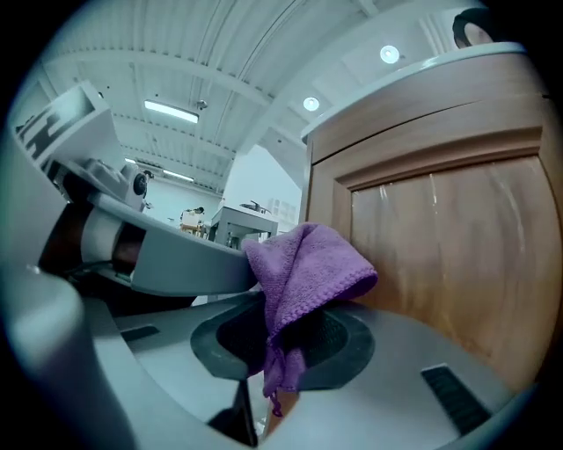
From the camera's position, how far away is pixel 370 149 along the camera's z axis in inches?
4.06

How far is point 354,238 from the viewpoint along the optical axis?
0.110 m

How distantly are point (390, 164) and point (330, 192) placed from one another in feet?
0.211

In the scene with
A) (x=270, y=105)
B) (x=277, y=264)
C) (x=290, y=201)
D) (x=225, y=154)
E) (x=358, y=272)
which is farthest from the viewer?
(x=290, y=201)

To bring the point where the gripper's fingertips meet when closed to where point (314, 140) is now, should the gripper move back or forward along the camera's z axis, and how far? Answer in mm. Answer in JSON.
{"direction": "forward", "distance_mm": 69}

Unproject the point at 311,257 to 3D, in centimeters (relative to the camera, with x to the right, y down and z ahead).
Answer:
(2.0, 2.2, 9.3)

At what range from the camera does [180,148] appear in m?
2.926

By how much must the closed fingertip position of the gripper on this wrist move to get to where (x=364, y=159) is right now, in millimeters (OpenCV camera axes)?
(84, -118, 2)

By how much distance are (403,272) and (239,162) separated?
3.872 m

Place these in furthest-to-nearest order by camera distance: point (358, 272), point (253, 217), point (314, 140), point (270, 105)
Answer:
point (270, 105), point (253, 217), point (314, 140), point (358, 272)

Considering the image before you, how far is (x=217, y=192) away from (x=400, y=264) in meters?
5.764

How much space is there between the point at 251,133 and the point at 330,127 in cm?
304.5

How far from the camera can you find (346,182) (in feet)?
0.410

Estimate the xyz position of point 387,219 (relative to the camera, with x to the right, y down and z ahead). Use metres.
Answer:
(0.081, -0.006, 0.089)

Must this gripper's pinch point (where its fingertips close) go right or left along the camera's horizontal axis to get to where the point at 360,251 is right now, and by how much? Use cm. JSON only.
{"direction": "right", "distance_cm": 7.1}

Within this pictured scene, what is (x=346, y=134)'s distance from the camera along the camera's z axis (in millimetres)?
129

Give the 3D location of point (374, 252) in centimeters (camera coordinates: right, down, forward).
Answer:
(7.1, 2.0, 9.3)

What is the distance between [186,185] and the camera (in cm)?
414.2

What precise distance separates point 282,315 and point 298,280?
0.024m

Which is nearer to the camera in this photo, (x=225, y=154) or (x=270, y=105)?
(x=270, y=105)

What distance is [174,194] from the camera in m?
3.858

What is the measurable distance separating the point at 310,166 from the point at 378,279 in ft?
0.510

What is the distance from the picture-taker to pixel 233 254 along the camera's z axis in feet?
0.264

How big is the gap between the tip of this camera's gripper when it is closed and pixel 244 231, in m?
0.893

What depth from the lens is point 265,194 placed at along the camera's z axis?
3932 millimetres

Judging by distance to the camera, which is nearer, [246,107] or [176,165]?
[246,107]

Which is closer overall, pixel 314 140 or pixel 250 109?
pixel 314 140
